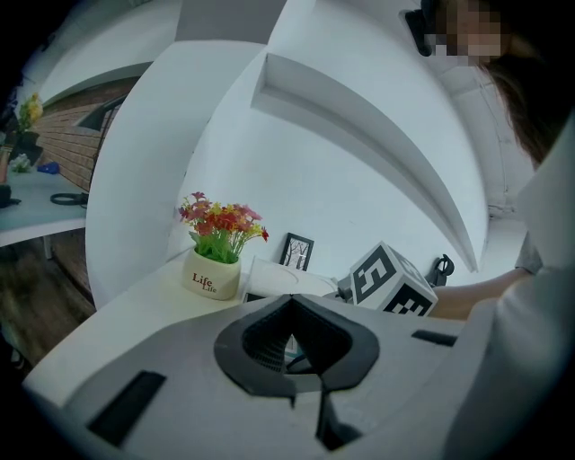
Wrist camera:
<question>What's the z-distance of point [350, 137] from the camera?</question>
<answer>52.7 cm</answer>
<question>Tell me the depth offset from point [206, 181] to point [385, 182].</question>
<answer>23.4 cm</answer>
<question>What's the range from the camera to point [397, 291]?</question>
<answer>8.5 cm</answer>
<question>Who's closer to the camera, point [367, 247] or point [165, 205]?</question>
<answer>point [165, 205]</answer>
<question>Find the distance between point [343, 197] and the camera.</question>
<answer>55.6 cm</answer>
